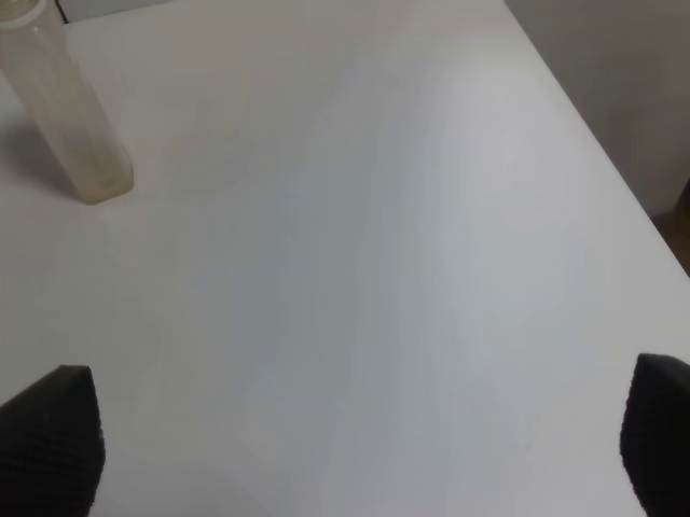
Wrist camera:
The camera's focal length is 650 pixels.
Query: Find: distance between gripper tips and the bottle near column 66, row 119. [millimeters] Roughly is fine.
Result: around 385 mm
